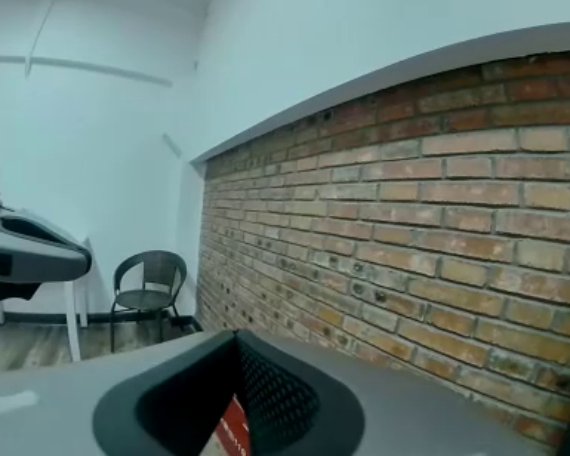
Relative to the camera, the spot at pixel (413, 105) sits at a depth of 0.550 m.
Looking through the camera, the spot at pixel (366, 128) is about 0.671 m away.
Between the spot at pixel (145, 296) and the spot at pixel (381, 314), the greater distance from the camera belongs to the spot at pixel (145, 296).
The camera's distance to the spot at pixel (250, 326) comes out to 1.111 m.
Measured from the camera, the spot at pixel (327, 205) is 0.786 m away.
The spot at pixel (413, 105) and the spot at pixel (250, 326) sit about 1.151 m from each other.
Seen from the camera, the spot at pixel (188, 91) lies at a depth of 1.655 m.
